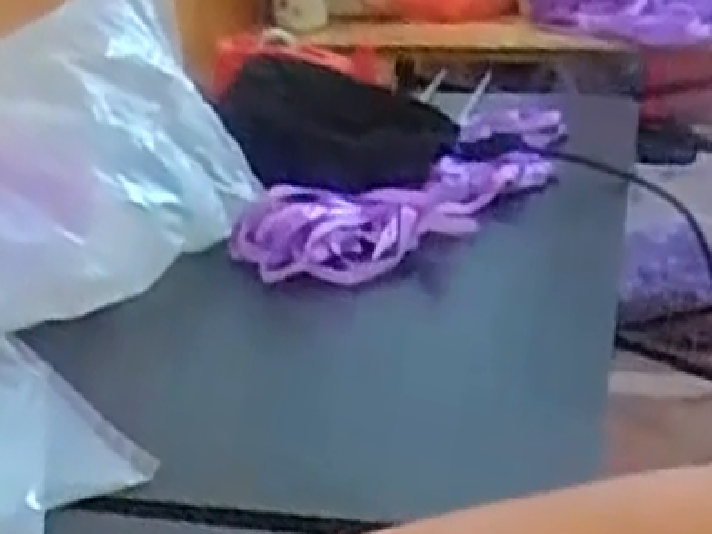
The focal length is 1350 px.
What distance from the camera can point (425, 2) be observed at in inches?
69.59

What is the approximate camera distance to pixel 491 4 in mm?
1790

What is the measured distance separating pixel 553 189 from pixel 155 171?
36.4 centimetres

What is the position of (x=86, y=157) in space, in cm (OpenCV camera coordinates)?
(-16.2, -6.6, 80.9)

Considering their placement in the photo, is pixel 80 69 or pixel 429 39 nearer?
pixel 80 69

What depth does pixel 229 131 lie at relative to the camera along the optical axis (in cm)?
92.1

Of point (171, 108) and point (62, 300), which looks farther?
point (171, 108)

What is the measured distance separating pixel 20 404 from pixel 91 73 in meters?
0.252

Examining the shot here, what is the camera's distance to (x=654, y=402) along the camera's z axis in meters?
2.330

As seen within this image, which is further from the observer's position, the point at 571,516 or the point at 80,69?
the point at 80,69

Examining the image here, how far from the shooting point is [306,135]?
1038 millimetres

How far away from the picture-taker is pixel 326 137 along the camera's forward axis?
103.3cm

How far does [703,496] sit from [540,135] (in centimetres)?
84.5

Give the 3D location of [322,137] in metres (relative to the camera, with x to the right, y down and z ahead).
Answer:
(-0.026, -0.100, 1.035)

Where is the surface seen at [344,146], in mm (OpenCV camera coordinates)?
(-9, -93, 1038)

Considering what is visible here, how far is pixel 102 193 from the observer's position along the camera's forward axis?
0.791m

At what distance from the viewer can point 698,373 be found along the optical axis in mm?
2302

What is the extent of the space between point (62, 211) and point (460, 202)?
31.5 centimetres

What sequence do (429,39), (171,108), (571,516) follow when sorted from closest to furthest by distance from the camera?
(571,516) < (171,108) < (429,39)

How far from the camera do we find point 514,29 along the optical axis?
1759mm

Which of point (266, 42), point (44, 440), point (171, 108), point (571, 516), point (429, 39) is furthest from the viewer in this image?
point (429, 39)

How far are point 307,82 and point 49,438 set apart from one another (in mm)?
428

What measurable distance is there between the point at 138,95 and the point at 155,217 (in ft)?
0.309
